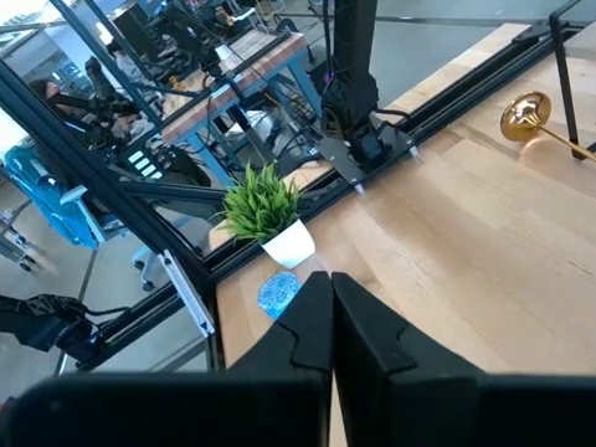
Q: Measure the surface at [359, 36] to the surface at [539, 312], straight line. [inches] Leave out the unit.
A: 14.4
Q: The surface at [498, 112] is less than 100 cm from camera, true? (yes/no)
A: Yes
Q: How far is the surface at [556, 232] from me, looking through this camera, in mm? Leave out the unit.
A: 423
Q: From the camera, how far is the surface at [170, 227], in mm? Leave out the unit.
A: 651
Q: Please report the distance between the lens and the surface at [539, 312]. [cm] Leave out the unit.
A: 37.5
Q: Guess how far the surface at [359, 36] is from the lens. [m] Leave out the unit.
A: 0.492
